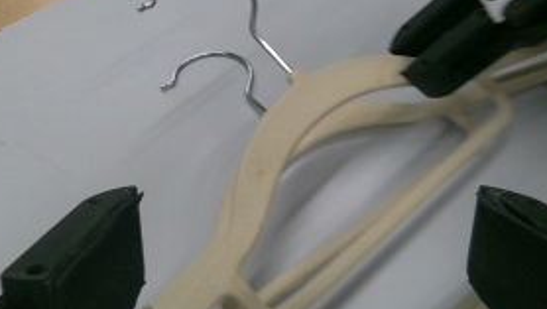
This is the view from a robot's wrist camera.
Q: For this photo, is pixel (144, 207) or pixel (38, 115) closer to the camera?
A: pixel (144, 207)
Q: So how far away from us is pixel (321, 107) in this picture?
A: about 18.1 centimeters
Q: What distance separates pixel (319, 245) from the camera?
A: about 18.4 centimeters
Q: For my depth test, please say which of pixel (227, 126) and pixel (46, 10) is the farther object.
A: pixel (46, 10)
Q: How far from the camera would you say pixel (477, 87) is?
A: about 23.3 centimeters
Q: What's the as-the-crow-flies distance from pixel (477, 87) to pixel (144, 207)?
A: about 18.3 centimeters
